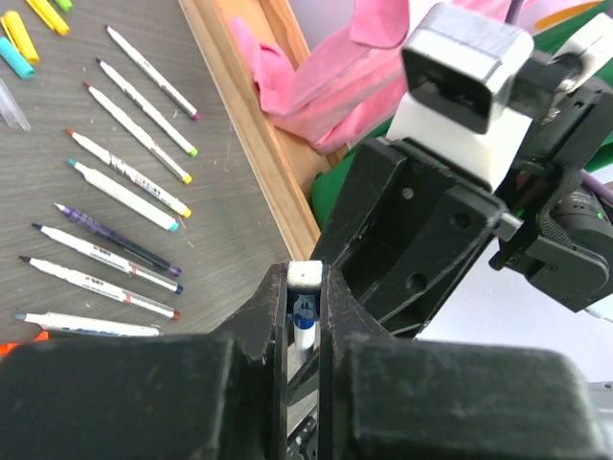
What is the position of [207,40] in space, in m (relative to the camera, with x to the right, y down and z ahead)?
(-0.136, -0.260, 0.507)

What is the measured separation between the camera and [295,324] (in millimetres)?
138

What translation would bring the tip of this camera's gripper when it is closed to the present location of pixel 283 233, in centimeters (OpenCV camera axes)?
(-3.1, -1.5, 37.7)

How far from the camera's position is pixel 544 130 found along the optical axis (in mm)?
202

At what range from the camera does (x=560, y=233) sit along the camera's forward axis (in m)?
0.229

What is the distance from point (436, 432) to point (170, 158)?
41.6 cm

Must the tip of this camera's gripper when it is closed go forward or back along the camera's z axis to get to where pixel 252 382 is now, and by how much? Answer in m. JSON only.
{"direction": "back", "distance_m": 0.097}

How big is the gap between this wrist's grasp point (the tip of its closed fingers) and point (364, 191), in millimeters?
54

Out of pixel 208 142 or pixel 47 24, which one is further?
pixel 208 142

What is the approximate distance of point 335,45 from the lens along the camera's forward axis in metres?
0.408

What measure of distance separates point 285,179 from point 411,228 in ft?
1.103

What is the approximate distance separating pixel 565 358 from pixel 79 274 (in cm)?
33.2

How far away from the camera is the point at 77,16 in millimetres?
376

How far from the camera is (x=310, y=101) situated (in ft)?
1.531

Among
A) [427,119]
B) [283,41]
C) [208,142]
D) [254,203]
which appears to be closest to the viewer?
[427,119]

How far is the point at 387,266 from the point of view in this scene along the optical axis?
195 millimetres

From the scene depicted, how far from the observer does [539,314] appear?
0.658m

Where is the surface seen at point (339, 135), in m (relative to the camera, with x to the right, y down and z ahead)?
(0.056, -0.166, 0.648)

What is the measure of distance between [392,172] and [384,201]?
0.72 inches

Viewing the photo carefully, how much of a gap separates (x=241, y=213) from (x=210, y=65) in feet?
0.705

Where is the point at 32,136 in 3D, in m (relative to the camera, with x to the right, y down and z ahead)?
(-0.226, -0.078, 0.305)

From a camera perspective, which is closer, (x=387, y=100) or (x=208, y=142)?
(x=208, y=142)

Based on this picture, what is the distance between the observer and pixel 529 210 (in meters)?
0.240

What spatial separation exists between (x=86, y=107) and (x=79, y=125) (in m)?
0.022

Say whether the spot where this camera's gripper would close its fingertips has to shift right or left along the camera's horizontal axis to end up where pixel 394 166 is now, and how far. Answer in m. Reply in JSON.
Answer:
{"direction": "right", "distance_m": 0.041}

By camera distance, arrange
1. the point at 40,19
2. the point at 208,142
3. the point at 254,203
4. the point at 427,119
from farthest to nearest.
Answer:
the point at 254,203 → the point at 208,142 → the point at 40,19 → the point at 427,119
